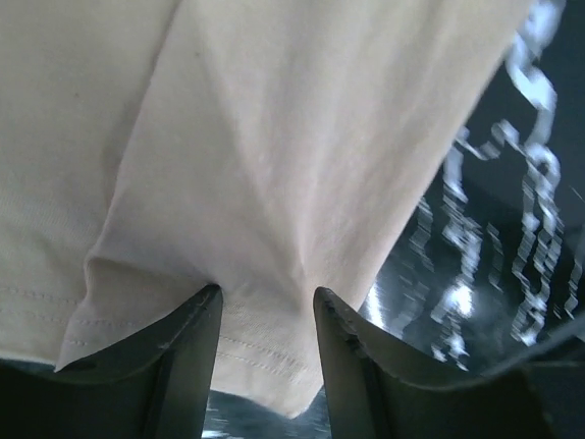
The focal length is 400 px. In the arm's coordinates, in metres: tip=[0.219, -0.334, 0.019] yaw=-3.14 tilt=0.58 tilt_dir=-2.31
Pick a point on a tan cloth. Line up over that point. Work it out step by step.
Tan cloth: pixel (258, 160)
Where the gripper would land: (253, 285)
Error right in the picture ≈ 0.002 m
Error up in the picture ≈ 0.049 m
Picture right, in the arm's axes = (cos(yaw), sin(yaw)) = (cos(-3.14), sin(-3.14)) = (-1.000, -0.002)
Picture up, in the arm's axes = (-sin(yaw), cos(yaw)) = (0.002, -1.000)
Move = error right × picture right + error up × picture up = 0.002 × (-1.000, -0.002) + 0.049 × (0.002, -1.000) = (-0.002, -0.049) m
Goal = tip + move = (0.219, -0.334) + (-0.002, -0.049) = (0.217, -0.383) m
Length of the move = √((-0.002)² + (-0.049)²) = 0.049 m
Already lined up (within 0.02 m)? 0.049 ≥ 0.02, so no
